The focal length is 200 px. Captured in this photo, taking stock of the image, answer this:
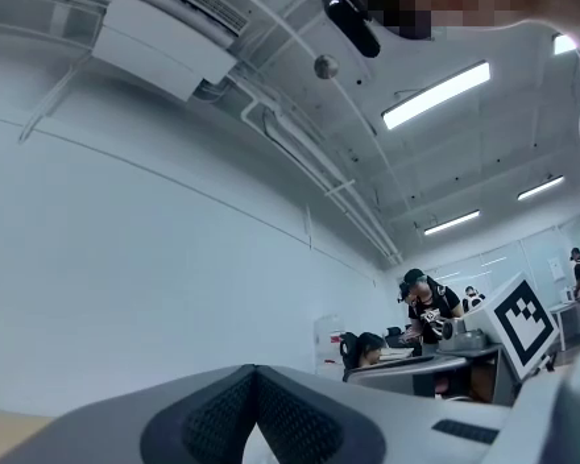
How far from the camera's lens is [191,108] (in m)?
1.747

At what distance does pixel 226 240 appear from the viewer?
142.2 centimetres

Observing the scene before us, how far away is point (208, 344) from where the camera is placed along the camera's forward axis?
98.0 centimetres

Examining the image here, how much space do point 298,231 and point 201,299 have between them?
1484mm

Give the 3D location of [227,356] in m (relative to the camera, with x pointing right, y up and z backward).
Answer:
(-0.373, -0.769, -1.034)

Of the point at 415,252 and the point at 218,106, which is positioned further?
the point at 415,252

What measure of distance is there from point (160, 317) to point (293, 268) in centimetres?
135.0

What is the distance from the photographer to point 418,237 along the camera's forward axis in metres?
5.051

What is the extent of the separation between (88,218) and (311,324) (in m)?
1.987

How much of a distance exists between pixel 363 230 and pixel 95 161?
358.9 centimetres

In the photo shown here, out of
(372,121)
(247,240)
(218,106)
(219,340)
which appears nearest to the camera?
(219,340)

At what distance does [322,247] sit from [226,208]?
1.541 meters

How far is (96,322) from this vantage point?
57.8cm

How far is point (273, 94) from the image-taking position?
1.720 m

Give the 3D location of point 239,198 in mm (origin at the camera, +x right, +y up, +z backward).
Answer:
(-444, 308, -1746)

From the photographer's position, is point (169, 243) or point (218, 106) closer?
point (169, 243)

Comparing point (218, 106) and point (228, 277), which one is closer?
point (228, 277)

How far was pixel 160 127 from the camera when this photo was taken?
1.341 m

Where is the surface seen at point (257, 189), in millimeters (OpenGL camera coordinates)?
(-323, 445, -2034)

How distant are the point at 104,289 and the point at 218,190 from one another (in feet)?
3.666

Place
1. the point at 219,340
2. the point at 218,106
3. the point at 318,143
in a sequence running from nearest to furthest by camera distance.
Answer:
1. the point at 219,340
2. the point at 218,106
3. the point at 318,143

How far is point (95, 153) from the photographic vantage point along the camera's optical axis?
85.6 cm

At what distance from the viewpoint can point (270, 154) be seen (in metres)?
2.575
